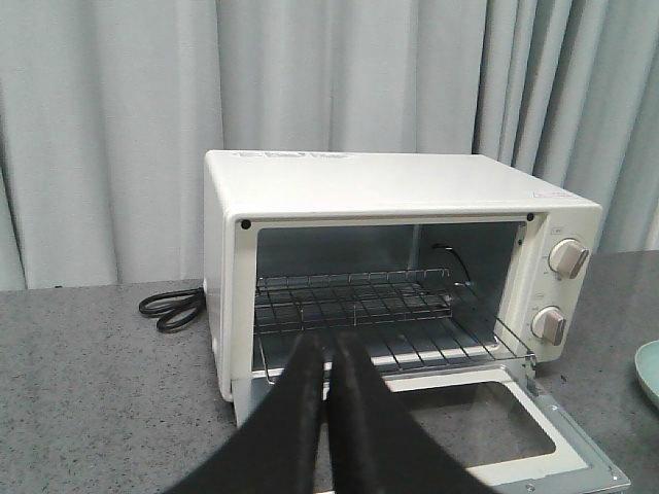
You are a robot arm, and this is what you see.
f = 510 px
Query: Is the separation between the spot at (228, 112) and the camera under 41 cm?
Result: no
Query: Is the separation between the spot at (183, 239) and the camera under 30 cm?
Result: no
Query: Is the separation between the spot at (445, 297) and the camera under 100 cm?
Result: yes
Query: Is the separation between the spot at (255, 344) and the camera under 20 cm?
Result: no
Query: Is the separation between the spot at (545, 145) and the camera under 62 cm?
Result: no
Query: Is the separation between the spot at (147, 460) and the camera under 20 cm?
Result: no
